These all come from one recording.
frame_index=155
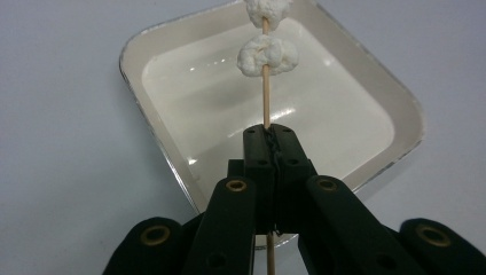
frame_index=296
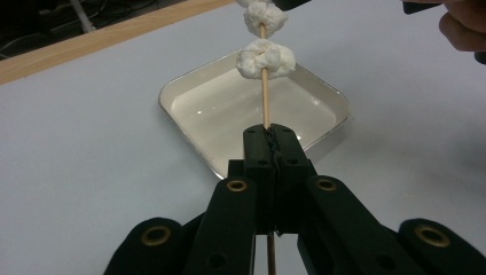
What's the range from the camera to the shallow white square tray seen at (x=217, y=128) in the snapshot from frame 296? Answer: 0.247 meters
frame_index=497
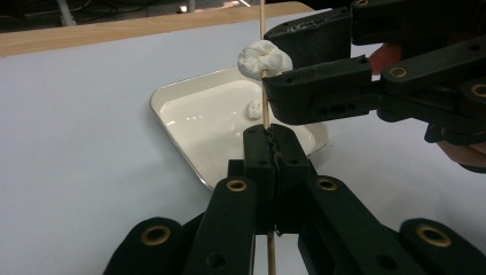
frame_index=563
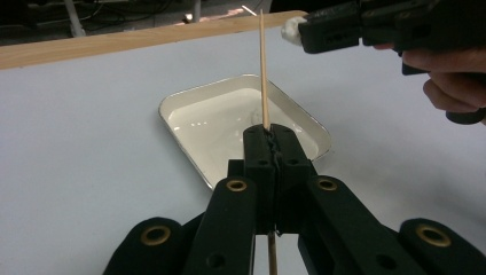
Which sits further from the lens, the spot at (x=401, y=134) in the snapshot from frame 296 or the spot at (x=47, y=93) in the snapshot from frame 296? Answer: the spot at (x=47, y=93) in the snapshot from frame 296
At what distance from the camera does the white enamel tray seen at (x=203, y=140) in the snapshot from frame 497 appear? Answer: 0.250 meters
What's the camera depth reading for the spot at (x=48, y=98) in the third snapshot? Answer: 0.254 meters
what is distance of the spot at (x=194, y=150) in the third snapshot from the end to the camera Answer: 0.233 meters
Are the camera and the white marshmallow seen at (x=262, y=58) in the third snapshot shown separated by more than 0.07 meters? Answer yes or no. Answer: yes
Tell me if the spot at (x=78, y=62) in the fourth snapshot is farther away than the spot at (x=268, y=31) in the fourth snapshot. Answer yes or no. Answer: no
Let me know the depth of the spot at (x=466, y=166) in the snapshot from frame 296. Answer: 0.219 meters
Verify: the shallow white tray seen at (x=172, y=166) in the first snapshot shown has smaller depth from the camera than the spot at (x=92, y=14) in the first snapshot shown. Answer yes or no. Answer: yes
